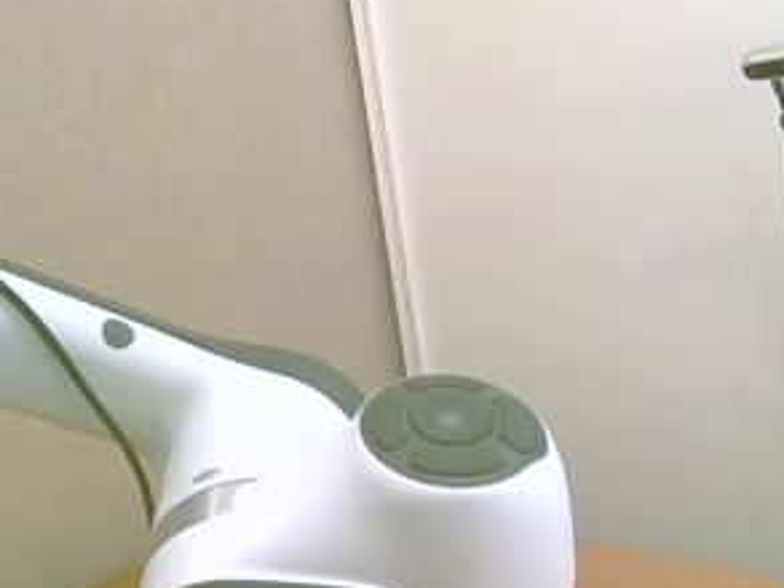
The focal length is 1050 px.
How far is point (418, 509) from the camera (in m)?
0.374
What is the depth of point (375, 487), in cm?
37.7
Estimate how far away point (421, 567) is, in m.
0.387
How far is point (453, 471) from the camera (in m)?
0.372
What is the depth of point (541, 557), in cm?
39.8
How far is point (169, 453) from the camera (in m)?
0.474
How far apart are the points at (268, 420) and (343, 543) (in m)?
0.090
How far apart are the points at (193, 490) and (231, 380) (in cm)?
6.3
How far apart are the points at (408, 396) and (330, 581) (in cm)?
7.5
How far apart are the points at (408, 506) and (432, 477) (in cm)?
1.5
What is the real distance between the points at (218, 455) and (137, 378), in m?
0.055
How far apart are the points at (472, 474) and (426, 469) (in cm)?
1.6
